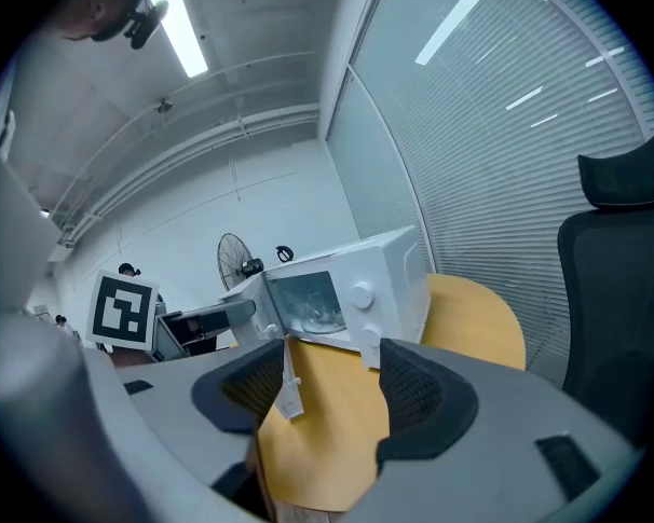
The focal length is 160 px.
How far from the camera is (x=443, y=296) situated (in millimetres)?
477

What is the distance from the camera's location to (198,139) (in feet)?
4.382

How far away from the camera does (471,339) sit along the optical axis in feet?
0.855

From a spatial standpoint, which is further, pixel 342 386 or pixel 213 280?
pixel 213 280

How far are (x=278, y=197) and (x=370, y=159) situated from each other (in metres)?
1.300

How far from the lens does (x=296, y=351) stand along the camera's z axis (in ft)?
1.513

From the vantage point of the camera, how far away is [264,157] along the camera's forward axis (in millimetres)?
1989

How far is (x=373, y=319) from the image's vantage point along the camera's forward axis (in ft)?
0.839

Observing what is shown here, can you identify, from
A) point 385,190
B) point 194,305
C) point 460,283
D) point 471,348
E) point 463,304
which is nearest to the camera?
point 471,348

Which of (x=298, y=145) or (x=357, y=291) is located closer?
(x=357, y=291)

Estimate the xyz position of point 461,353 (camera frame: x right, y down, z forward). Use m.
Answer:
(0.264, 0.183, 0.243)

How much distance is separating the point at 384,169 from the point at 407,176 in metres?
0.252

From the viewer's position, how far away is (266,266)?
2016 mm

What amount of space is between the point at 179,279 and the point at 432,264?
2.918 meters

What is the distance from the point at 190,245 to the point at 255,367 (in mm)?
2597

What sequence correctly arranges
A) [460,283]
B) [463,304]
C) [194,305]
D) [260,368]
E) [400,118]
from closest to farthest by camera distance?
[260,368]
[463,304]
[460,283]
[400,118]
[194,305]

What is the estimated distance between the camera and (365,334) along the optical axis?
26.2 centimetres

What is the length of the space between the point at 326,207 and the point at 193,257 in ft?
6.371

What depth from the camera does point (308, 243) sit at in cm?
205.7

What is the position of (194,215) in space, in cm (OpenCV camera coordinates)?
(-184.5, -63.8, 186.6)

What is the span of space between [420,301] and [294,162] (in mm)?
2348

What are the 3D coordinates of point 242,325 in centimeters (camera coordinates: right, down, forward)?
(-11.8, 8.9, 20.5)

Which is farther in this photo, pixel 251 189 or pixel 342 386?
pixel 251 189
